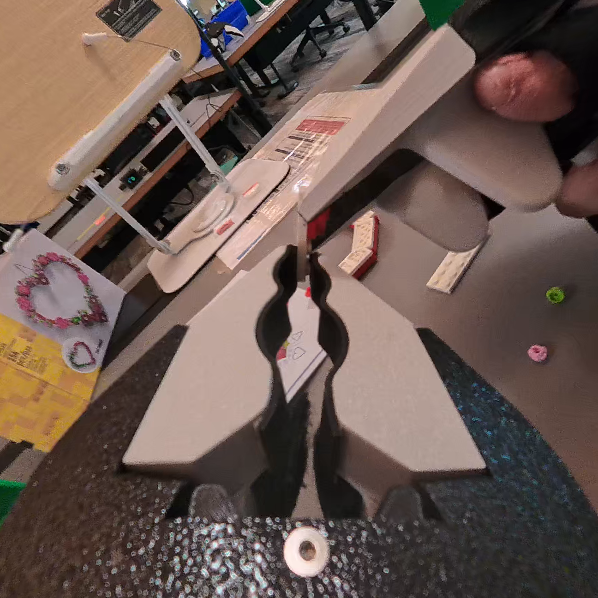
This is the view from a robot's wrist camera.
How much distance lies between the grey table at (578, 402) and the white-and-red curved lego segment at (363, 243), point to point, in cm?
16.7

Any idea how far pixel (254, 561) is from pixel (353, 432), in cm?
2.8

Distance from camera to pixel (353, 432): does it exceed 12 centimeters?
No

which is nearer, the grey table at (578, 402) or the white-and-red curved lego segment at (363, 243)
grey table

